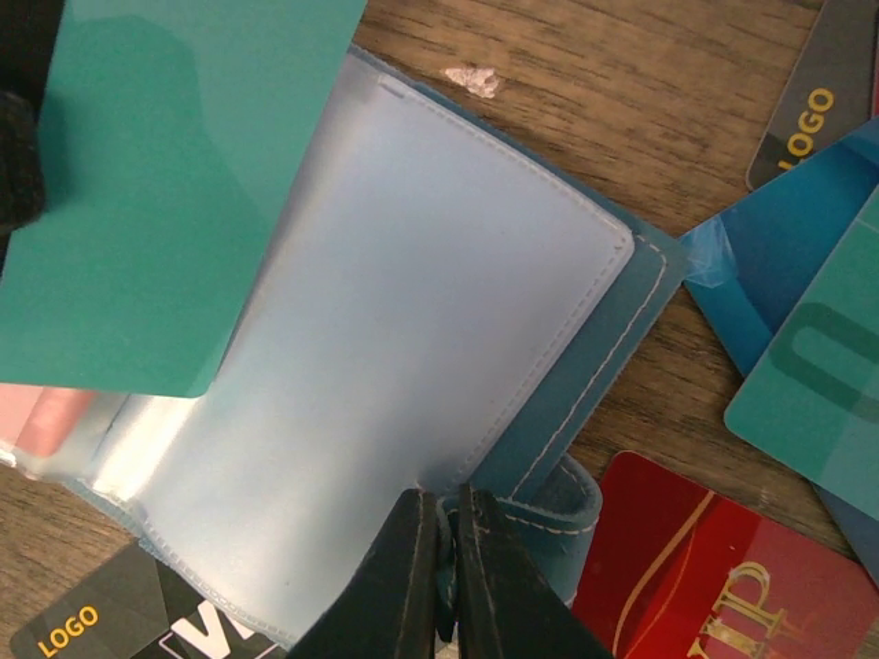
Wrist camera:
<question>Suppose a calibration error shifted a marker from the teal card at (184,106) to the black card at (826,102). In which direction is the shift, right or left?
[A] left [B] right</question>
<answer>B</answer>
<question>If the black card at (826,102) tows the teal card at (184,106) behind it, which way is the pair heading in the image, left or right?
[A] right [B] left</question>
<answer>A</answer>
